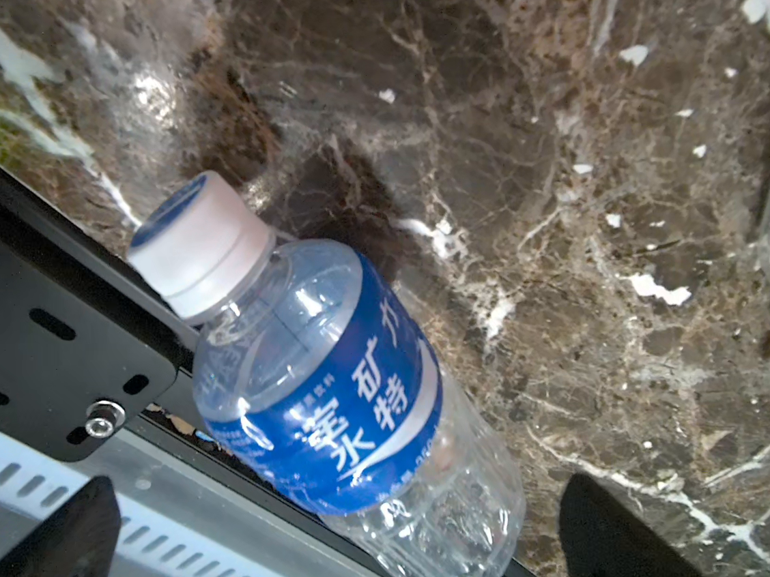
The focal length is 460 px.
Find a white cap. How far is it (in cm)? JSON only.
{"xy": [204, 241], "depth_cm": 10.6}
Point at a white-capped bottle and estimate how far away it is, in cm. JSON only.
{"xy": [327, 397], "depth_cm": 10.9}
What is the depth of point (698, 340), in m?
0.20
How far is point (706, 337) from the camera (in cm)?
20.2
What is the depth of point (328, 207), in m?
0.15
